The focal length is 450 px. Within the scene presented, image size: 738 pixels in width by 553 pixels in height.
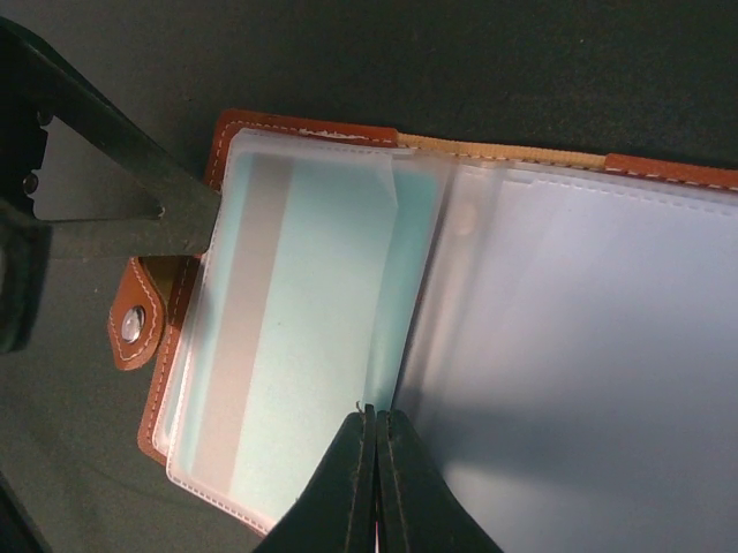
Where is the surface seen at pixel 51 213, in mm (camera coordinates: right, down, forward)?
(-121, -25, 173)

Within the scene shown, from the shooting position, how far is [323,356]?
0.102 m

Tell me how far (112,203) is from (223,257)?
67mm

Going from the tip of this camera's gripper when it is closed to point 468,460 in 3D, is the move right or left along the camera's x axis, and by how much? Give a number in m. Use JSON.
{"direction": "right", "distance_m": 0.018}

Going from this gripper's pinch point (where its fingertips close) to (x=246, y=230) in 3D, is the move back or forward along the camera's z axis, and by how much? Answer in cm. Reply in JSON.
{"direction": "forward", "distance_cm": 1.8}

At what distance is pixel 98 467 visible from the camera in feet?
0.494

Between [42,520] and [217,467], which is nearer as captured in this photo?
[217,467]

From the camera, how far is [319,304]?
0.336 ft

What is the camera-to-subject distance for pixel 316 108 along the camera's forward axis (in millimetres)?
118

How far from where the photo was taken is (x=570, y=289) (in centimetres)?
8.2

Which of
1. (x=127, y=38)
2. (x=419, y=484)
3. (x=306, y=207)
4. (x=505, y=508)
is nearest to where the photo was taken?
(x=419, y=484)

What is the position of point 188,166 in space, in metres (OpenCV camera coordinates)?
(-0.054, -0.034, 0.138)

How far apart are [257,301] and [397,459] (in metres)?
0.055

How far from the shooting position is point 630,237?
7.9 centimetres

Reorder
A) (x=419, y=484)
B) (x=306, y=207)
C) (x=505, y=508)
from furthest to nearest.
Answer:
(x=306, y=207) → (x=505, y=508) → (x=419, y=484)

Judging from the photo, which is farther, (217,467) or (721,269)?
(217,467)

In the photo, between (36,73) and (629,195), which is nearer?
(629,195)

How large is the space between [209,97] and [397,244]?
8.3 centimetres

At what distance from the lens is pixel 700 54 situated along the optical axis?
80 millimetres

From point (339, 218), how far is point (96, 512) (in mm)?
134

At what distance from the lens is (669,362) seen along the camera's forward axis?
0.075 m

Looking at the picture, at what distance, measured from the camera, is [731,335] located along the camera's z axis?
0.071m

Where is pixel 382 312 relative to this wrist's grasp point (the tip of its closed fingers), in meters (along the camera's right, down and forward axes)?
(0.001, -0.026, 0.000)

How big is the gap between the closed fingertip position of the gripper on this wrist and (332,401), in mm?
13

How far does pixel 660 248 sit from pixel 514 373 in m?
0.033

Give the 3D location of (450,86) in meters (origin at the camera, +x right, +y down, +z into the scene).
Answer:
(0.019, -0.043, 0.101)

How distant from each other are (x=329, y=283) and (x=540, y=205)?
0.154ft
